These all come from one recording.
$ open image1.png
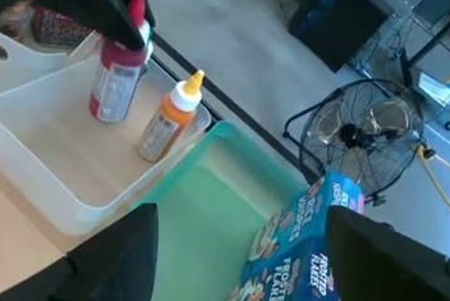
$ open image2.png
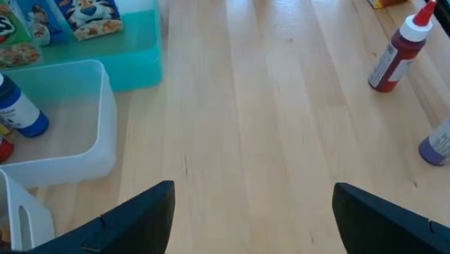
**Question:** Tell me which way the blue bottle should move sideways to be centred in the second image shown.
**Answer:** Right.

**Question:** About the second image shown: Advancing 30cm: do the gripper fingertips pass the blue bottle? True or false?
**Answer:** True.

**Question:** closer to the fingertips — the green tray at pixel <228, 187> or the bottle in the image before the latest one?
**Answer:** The bottle.

